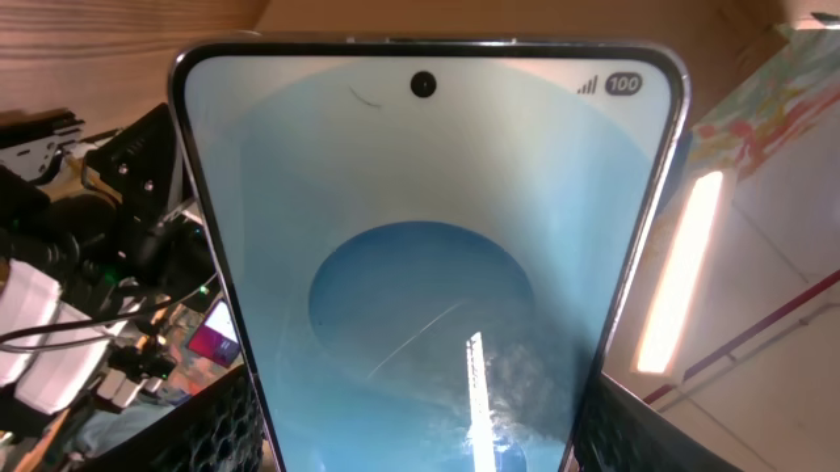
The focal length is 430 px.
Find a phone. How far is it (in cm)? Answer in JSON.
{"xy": [427, 175], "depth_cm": 6.5}
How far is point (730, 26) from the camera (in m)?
0.723
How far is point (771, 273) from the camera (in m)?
2.464
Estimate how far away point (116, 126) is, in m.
0.628
